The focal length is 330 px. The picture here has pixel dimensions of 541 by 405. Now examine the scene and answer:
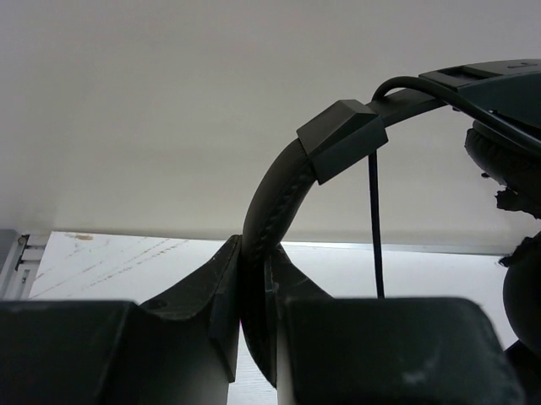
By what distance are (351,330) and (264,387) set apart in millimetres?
580

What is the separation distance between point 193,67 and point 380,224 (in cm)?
50.4

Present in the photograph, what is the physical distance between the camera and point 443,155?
1.753ft

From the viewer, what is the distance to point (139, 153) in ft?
1.53

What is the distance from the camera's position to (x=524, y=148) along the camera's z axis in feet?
0.35

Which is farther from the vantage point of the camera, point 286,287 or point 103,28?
point 103,28

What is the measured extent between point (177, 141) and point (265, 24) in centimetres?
19.6

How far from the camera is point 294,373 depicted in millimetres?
32

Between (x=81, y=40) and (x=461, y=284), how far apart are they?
2.713 ft

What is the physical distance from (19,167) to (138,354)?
559 mm

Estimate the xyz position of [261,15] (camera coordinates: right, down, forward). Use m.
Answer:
(-0.011, -0.193, 0.330)

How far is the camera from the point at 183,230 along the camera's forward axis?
0.65 m

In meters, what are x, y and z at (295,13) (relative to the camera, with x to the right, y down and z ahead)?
(0.023, -0.196, 0.330)

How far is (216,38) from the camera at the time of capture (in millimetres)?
342

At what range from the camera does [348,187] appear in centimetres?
58.4

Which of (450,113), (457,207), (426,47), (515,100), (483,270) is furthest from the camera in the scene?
(483,270)

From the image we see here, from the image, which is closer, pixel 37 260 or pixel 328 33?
pixel 328 33

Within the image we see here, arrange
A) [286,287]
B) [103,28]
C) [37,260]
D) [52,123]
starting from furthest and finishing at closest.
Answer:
1. [37,260]
2. [52,123]
3. [103,28]
4. [286,287]

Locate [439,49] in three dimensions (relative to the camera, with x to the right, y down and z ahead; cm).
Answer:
(19.2, -18.1, 37.5)

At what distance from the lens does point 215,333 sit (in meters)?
0.07

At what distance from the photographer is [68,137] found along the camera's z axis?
42.9 cm

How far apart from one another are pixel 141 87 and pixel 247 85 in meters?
0.12

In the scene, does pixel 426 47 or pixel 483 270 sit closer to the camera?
pixel 426 47
